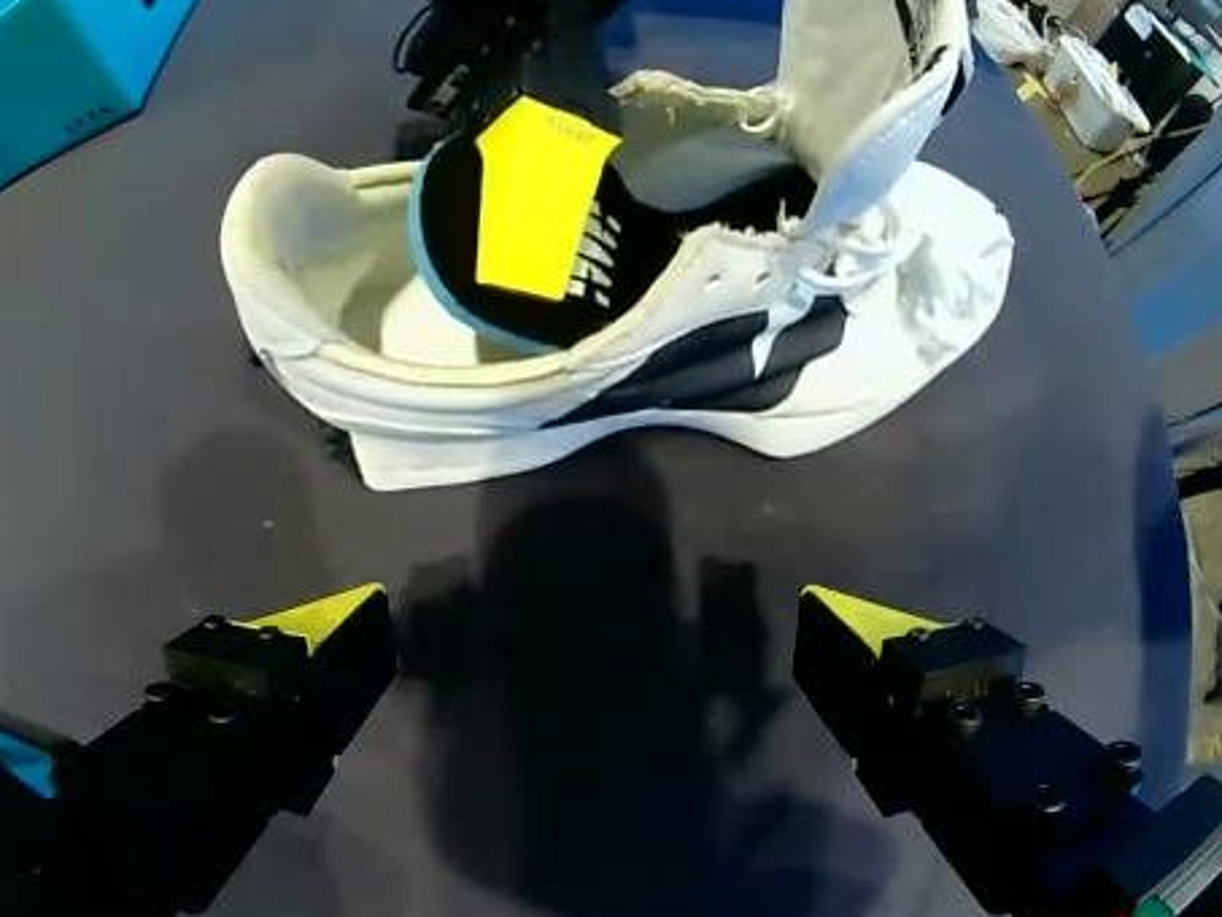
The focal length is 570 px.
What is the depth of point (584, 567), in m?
0.196
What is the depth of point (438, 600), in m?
0.190
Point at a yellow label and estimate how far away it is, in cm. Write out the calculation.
Position in the image: (524, 203)
Endpoints: (481, 183), (586, 219)
Span in the image = sqrt((586 - 481)**2 + (219 - 183)**2) = 111 px
Actual span ~ 2.4 cm
Depth = focal length * actual span / span in the image = 570 * 2.4 / 111 = 12.3 cm
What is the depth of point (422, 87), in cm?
17.9
